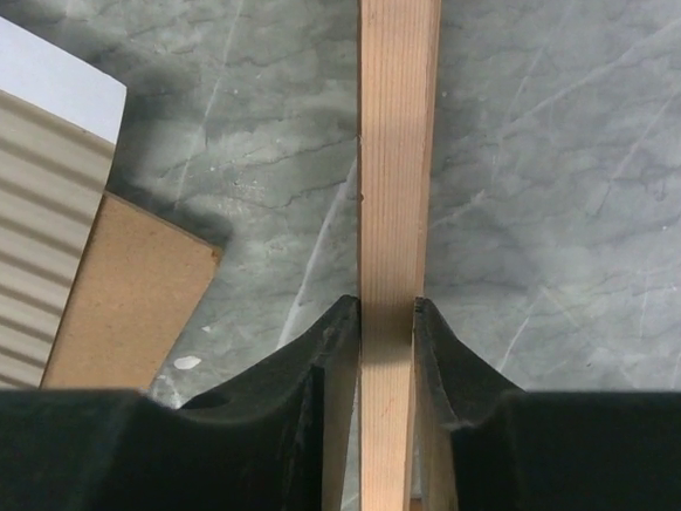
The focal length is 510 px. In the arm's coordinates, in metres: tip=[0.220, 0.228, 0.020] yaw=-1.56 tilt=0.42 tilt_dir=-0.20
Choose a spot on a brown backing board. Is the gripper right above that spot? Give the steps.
Brown backing board: pixel (149, 264)
Spot straight below the gripper: (385, 307)
Offset right in the picture ≈ -0.063 m
Offset up in the picture ≈ 0.018 m
Picture right, in the arm's axes = (cos(yaw), sin(yaw)) = (cos(-1.56), sin(-1.56)) = (0.011, -1.000)
Picture up, in the arm's axes = (-sin(yaw), cos(yaw)) = (1.000, 0.011)
Move = offset right · picture right + offset up · picture up = -0.063 · (0.011, -1.000) + 0.018 · (1.000, 0.011) = (0.017, 0.063) m
Goal = tip + move = (0.220, 0.228) + (0.017, 0.063) = (0.237, 0.291) m
Length of the move = √(0.017² + 0.063²) = 0.065 m
Lined up (within 0.02 m)? 0.065 ≥ 0.02, so no
